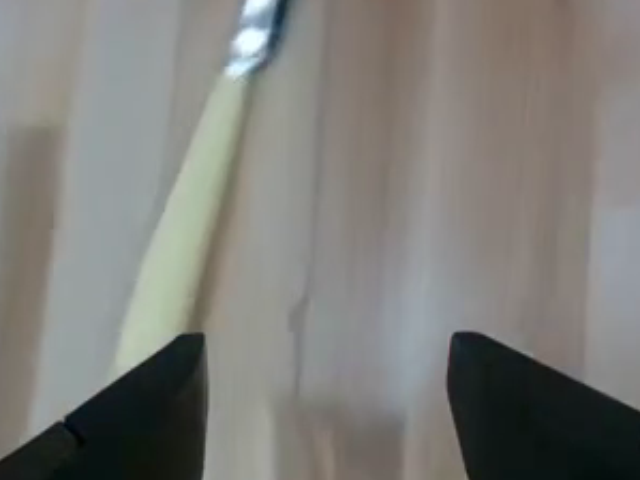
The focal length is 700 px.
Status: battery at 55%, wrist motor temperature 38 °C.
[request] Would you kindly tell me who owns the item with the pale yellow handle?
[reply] I'm sorry, but I can't tell who owns it from the photo.
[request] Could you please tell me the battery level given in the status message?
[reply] The battery level is 55%.
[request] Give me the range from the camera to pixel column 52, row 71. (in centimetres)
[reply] ~26.0cm.
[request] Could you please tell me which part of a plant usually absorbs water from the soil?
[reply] The roots
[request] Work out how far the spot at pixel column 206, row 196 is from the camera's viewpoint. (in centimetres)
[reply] ~22.5cm.
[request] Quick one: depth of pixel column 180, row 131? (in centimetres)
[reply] ~23.3cm.
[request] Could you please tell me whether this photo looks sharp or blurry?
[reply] Rather blurry
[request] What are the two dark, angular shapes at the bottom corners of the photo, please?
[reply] They appear to be the fingers of the gripper.
